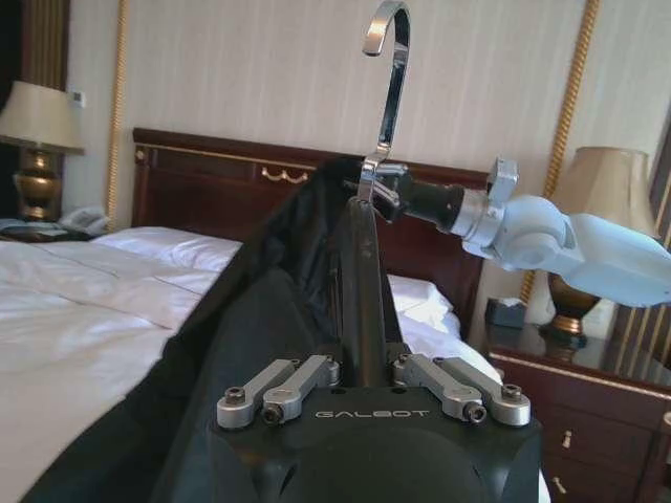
Camera-to-spot at (220, 184) range, in cm? -> 218
Quick one: depth of the spot at (79, 30), in cm? -> 239
Estimate how far the spot at (269, 117) lies from the spot at (79, 30) in the physical scene. In cm, please. -> 134
Can you tell how far the spot at (583, 461) is from the camera, in cm? -> 135
From this vantage point, how far off is the spot at (100, 29), in cm? -> 235
Quick one: depth of the spot at (269, 117), in cm? -> 212
